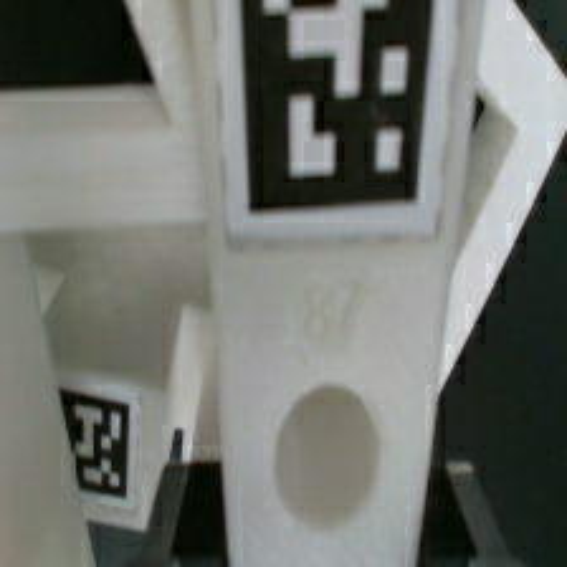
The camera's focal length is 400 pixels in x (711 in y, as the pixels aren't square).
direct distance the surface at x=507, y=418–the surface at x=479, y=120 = 4 in
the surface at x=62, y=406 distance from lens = 4 in
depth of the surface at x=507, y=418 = 10 in
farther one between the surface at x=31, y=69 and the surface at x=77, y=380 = the surface at x=31, y=69
